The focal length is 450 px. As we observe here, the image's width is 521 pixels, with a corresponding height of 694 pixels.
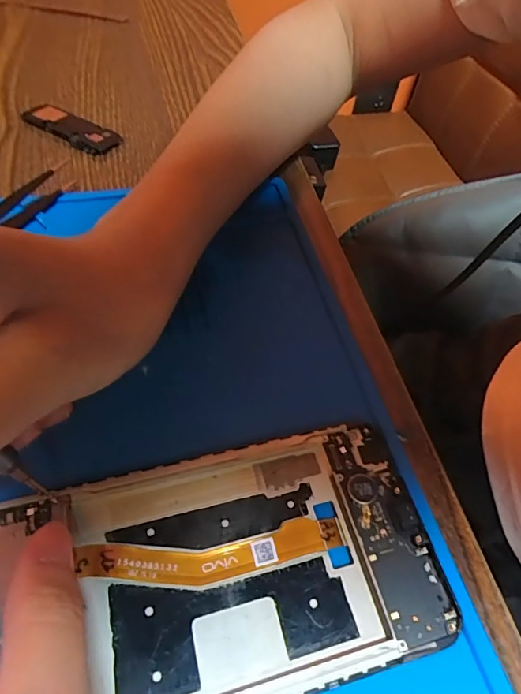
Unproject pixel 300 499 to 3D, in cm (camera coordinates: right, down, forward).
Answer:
(1.3, 5.0, 15.0)

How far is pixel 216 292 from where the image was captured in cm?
20.2

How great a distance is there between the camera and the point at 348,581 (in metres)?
0.137

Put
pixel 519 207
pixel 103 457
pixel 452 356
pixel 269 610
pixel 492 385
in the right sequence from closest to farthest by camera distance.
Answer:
pixel 269 610 → pixel 103 457 → pixel 492 385 → pixel 452 356 → pixel 519 207

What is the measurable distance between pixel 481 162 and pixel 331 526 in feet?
2.644

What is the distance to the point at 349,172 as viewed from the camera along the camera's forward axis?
0.848m

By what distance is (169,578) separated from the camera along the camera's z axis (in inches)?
5.25

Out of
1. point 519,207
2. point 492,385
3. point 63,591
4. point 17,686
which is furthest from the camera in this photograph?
point 519,207

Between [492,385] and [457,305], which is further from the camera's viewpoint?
[457,305]

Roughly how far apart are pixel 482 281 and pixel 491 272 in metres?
0.014

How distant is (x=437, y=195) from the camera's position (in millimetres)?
542

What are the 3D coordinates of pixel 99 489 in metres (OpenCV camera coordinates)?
(-0.051, 0.045, 0.145)

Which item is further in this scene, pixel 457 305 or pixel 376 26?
pixel 457 305

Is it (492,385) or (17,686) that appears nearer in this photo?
(17,686)

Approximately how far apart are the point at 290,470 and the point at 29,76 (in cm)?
31.9

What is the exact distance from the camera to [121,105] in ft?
0.973

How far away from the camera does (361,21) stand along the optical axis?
0.873 ft

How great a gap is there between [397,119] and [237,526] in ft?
2.777

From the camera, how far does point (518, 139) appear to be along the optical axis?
2.444ft

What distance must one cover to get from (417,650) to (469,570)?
0.033m

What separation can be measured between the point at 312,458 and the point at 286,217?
5.34 inches

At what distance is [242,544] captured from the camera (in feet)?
0.460

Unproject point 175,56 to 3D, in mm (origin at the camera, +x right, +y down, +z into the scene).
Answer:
(-63, -216, 337)
